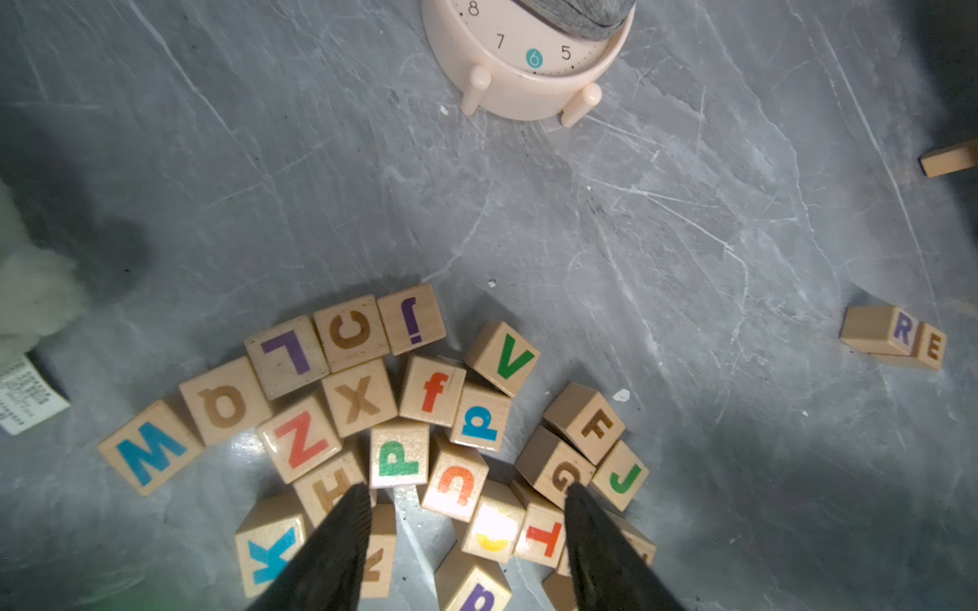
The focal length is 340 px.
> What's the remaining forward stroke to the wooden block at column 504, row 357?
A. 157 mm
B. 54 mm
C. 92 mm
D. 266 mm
C. 92 mm
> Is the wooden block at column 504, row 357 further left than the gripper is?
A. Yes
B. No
B. No
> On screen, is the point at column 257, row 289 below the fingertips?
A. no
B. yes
A. no
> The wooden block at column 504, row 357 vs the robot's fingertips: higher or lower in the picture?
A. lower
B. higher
B. higher
